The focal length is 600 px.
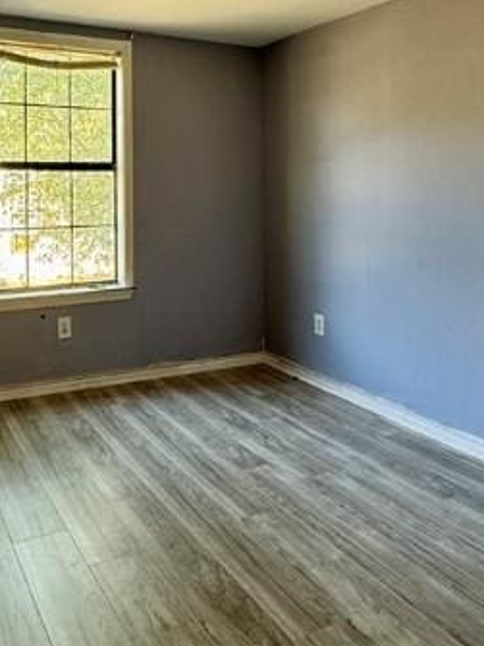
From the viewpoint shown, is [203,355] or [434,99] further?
[203,355]

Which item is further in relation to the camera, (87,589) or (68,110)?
(68,110)

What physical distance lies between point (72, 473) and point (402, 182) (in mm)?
2282

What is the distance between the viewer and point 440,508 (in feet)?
8.99

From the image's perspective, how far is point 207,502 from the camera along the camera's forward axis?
2.63 meters

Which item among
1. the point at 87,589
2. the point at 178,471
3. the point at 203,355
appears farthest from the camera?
the point at 203,355

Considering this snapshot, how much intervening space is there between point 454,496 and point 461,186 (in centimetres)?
143

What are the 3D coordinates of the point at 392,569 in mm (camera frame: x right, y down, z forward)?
(453, 746, 2301)

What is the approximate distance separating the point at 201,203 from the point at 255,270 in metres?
0.68

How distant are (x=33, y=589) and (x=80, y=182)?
245cm

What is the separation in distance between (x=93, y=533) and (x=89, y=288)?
184 cm

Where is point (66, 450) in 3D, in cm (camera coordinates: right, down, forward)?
(-87, 57, 300)

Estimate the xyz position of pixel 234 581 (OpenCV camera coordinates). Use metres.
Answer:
(-0.06, 0.77, 2.16)

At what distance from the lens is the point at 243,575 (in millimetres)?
2194

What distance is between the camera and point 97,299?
3865 mm

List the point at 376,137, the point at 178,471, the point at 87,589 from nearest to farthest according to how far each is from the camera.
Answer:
1. the point at 87,589
2. the point at 178,471
3. the point at 376,137

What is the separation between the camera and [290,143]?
413 cm

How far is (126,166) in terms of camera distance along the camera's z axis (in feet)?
12.5

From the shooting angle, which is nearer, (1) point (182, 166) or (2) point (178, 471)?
(2) point (178, 471)

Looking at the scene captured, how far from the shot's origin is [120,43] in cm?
360

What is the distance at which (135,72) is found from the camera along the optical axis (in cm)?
372

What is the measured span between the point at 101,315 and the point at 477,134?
2.42 metres

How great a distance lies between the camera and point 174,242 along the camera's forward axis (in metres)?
4.15
